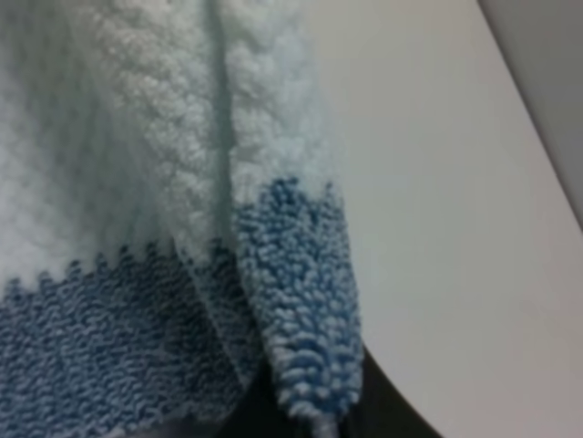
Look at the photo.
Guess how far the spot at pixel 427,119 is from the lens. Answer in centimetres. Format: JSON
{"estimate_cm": 28.9}

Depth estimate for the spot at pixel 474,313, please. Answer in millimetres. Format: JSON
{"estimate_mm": 276}

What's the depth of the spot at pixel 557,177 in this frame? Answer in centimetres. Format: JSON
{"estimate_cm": 34.0}

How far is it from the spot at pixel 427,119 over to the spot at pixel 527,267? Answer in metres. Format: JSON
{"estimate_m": 0.100}

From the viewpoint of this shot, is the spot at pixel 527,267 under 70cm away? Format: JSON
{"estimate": true}

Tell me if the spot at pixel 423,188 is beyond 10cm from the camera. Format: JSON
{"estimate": true}

